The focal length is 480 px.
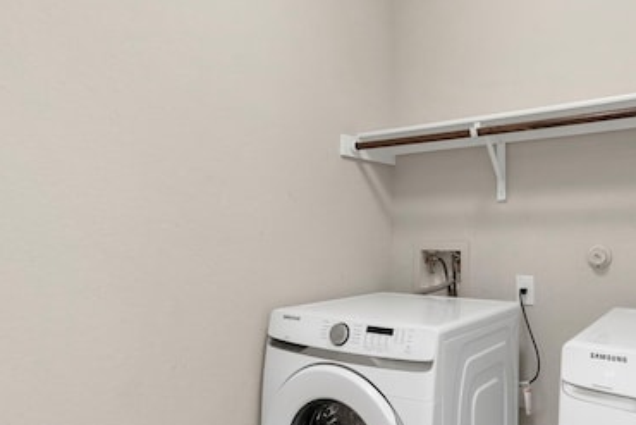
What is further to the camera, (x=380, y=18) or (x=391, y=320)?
(x=380, y=18)

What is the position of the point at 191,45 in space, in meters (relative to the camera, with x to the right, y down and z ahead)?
(-0.36, -0.49, 1.56)

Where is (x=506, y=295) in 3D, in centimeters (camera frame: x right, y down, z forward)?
(77, 34, 184)

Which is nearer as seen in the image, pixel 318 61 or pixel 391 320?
pixel 391 320

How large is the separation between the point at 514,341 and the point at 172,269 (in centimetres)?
115

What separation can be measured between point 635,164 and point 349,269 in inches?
46.3

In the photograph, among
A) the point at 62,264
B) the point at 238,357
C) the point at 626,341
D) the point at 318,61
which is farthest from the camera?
the point at 318,61

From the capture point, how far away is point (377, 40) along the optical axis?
2251mm

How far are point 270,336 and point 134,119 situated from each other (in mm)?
766

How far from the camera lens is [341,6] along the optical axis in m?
2.08

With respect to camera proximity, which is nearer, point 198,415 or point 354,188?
point 198,415

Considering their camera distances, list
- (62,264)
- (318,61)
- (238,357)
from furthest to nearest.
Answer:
(318,61) > (238,357) > (62,264)

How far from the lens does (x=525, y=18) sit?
1.87 m

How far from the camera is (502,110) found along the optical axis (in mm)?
1908

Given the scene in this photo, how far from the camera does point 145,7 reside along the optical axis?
1.47m

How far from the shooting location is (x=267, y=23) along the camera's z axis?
5.85ft

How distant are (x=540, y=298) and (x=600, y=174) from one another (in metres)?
0.53

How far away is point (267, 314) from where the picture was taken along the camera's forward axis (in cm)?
169

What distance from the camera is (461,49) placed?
207cm

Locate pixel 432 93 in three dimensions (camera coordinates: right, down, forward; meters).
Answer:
(0.53, -0.54, 2.16)

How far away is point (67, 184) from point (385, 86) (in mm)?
1444

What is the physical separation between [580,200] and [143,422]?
1.61 metres

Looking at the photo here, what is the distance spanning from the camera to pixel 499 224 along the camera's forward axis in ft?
6.19
